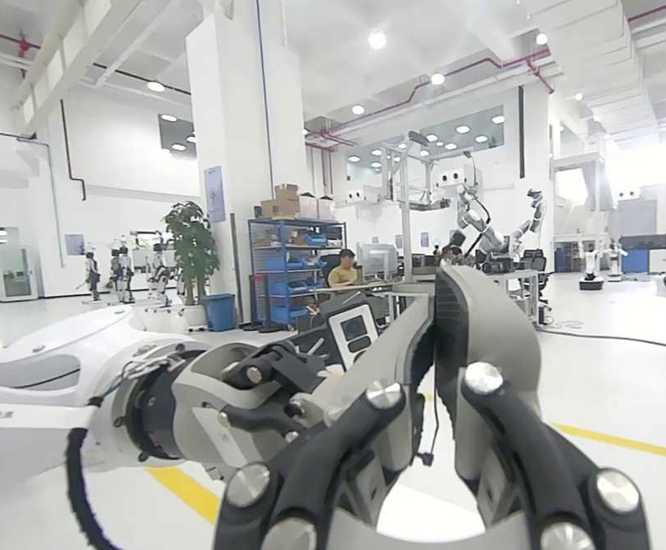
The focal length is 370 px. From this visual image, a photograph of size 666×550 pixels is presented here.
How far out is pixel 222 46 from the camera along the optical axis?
17.304 ft

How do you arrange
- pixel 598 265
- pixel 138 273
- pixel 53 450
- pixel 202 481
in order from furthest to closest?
pixel 138 273
pixel 598 265
pixel 202 481
pixel 53 450

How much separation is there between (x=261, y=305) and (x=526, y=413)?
18.285 ft

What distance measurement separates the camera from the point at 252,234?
218.01 inches

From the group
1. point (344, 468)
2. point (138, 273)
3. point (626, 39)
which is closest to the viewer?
point (344, 468)

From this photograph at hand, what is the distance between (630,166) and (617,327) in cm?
451.0

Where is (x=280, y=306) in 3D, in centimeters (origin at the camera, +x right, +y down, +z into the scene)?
(-63.7, 44.4, 538.5)

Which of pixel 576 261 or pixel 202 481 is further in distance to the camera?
pixel 576 261

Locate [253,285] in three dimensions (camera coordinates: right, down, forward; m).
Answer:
(-1.011, 0.166, 5.574)

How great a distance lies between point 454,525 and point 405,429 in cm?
54.6

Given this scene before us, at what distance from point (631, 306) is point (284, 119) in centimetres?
581.6

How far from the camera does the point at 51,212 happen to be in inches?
337.52

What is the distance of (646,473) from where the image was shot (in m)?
1.321

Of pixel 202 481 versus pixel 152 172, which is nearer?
pixel 202 481

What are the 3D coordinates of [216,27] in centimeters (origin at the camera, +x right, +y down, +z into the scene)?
(-131.2, -302.7, 521.9)

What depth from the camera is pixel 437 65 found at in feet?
21.410

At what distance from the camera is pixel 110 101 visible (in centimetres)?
866.3

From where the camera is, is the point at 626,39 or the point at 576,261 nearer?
the point at 626,39

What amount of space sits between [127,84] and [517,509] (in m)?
9.882

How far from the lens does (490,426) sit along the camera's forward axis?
0.234 ft

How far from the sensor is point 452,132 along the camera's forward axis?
730.7 centimetres

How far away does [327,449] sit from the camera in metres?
0.075

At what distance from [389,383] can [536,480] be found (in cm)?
3.7
